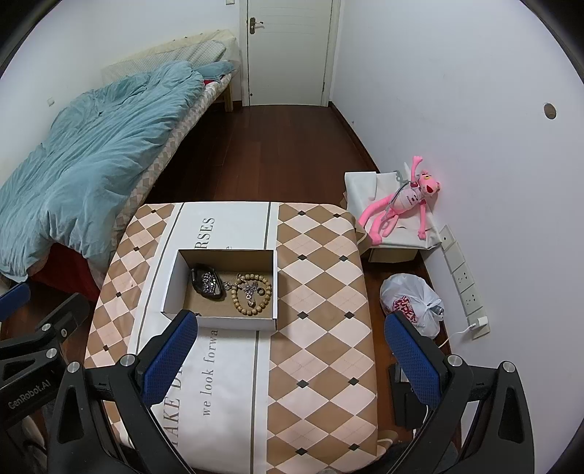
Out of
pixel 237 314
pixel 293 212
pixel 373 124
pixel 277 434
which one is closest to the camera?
pixel 277 434

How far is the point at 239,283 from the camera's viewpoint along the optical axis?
40.8 cm

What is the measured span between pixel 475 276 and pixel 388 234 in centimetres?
38.3

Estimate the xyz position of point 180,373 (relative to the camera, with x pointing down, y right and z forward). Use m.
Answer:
(0.211, -0.185, 0.302)

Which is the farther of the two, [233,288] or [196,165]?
[196,165]

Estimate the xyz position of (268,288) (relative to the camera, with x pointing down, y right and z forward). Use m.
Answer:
(0.073, -0.040, 0.400)

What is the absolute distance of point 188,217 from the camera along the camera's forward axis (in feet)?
1.649

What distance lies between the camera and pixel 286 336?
35.8 cm

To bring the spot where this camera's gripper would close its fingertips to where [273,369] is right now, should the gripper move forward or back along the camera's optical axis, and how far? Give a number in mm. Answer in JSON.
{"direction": "forward", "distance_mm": 194}

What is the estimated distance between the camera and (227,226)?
1.607 ft

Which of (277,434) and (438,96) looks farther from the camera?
(438,96)

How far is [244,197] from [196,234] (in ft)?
2.514

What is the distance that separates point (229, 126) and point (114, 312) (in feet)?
6.126

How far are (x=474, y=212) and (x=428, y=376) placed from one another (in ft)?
2.544

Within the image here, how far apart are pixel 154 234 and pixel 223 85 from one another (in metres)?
1.576

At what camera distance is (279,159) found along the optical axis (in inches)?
56.45

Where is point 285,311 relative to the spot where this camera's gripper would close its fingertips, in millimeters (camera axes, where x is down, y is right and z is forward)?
(75, -10, 255)

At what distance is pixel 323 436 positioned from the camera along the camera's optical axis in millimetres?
256

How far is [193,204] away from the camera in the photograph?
52.9 cm

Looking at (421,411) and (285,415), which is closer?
(285,415)

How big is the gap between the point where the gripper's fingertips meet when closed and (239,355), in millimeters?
262

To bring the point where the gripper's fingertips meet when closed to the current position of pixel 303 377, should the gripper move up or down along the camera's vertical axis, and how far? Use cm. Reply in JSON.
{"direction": "down", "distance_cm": 17.1}

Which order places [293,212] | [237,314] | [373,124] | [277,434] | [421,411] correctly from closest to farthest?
1. [277,434]
2. [237,314]
3. [293,212]
4. [421,411]
5. [373,124]

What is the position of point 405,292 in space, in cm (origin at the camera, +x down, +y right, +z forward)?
(16.4, 42.3, 74.0)

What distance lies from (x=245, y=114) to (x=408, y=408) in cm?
251.8

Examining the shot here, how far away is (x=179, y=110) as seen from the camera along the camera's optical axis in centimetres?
78.4

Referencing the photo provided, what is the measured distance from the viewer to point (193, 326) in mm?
103
